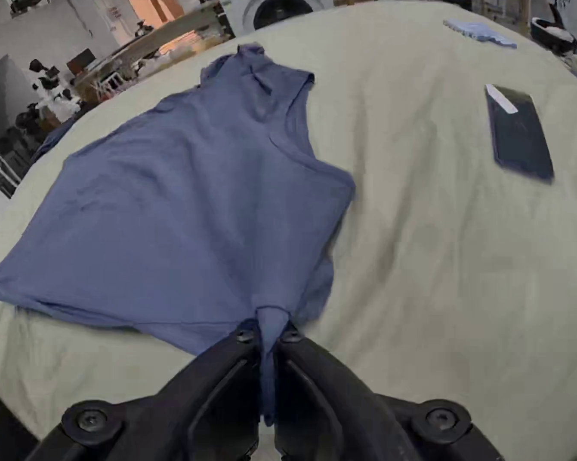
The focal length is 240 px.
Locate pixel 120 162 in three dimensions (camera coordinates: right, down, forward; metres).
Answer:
(-0.269, -0.108, 0.321)

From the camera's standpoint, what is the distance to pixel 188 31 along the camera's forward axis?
112.3 cm

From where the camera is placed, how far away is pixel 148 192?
255 mm

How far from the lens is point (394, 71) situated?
0.976ft

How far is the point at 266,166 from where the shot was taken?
0.227 meters

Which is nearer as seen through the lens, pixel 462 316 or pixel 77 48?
pixel 462 316

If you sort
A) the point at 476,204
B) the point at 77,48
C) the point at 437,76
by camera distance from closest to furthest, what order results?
the point at 476,204 < the point at 437,76 < the point at 77,48

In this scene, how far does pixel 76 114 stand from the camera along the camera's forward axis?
244.0 cm

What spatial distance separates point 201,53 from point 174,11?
5.962 meters

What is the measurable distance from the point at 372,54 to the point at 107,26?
649.1cm

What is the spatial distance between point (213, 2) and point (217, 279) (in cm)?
149.3

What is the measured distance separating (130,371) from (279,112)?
319mm

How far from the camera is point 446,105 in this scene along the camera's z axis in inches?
9.17

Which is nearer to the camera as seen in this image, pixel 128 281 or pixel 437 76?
pixel 128 281

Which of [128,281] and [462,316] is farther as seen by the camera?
[128,281]

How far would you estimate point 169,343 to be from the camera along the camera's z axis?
0.164 m

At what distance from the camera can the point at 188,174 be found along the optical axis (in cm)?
25.0

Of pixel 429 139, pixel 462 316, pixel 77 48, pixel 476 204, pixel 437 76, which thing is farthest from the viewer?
pixel 77 48

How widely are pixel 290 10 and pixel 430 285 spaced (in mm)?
1514

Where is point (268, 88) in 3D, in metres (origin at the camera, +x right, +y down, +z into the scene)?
(-0.025, -0.202, 0.309)

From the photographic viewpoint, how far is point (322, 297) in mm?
168

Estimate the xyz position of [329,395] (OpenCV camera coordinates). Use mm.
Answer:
(14, 52, 67)
